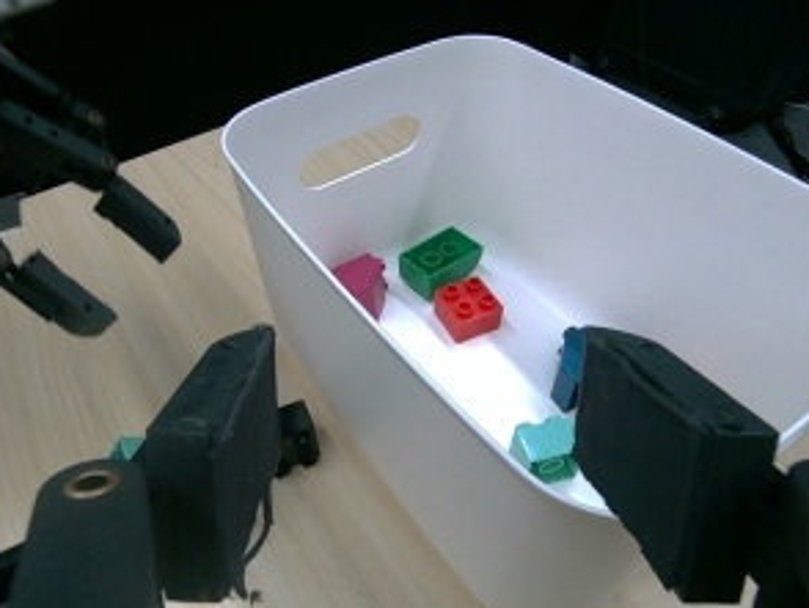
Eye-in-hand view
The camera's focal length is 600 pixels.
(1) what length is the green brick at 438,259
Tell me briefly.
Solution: Around 5.4 cm, longest side.
